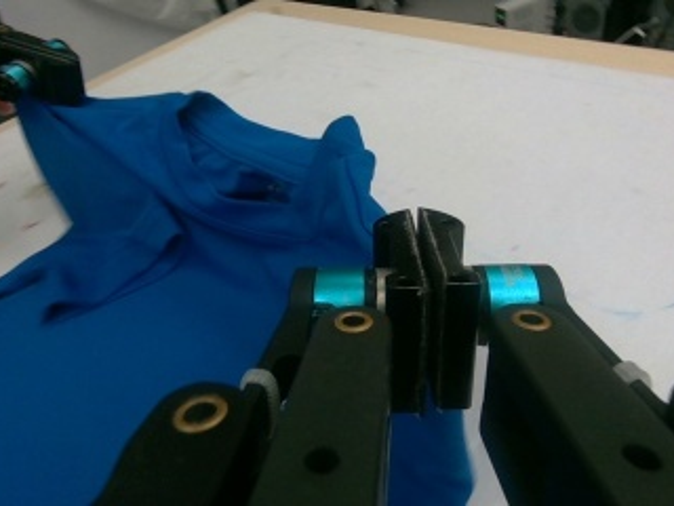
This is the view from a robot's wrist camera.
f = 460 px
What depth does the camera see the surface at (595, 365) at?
5.8 centimeters or so.

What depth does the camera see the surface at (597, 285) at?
19.5 centimeters or so.

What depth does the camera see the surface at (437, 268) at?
8.5 centimeters or so.

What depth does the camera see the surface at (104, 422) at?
20.8 centimeters or so.

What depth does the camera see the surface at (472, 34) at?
41.0 centimeters or so.

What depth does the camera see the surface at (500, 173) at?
26.3 centimeters or so.

